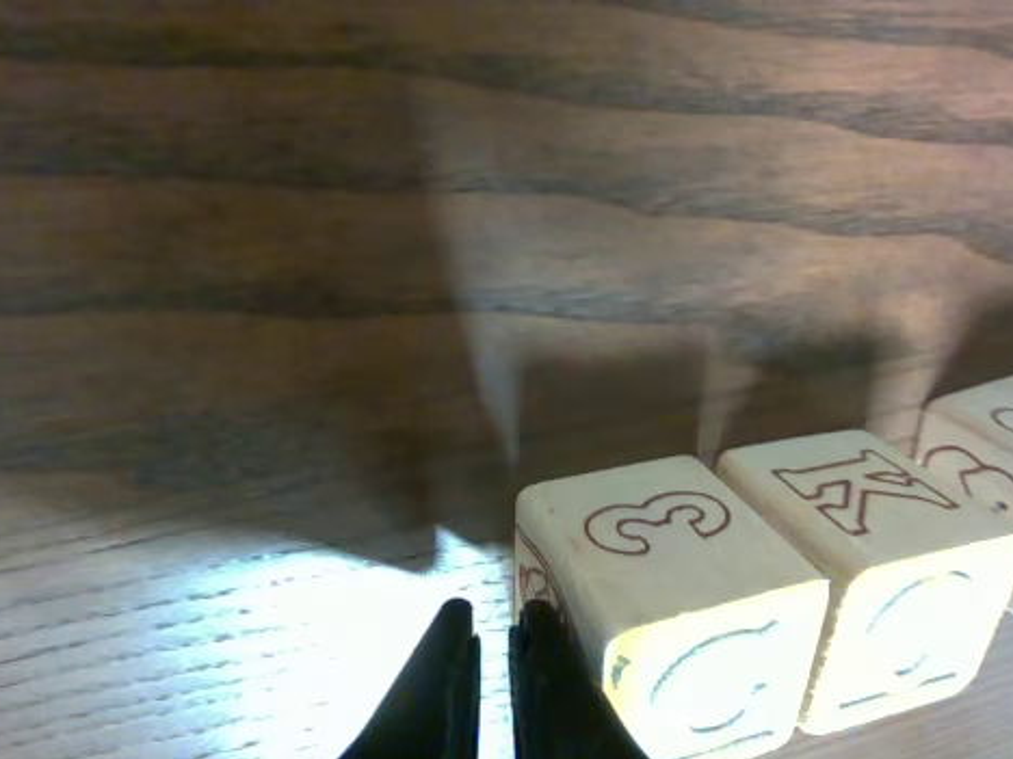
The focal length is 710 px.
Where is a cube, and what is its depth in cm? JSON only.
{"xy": [914, 552], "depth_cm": 8.9}
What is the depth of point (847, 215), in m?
0.099
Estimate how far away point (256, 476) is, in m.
0.088
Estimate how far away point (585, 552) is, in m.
0.088
